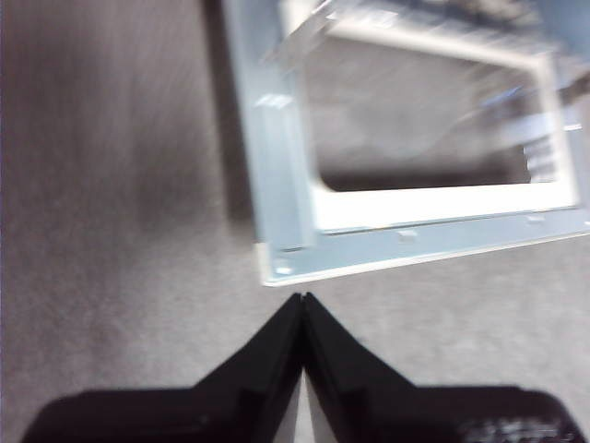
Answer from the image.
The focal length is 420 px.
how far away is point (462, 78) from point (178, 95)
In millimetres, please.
233 millimetres
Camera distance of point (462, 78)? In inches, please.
13.3 inches
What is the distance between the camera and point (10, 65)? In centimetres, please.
18.1 centimetres
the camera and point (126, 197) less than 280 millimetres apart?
Yes
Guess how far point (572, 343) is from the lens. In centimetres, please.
37.6 centimetres
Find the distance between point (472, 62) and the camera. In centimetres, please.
34.8 centimetres
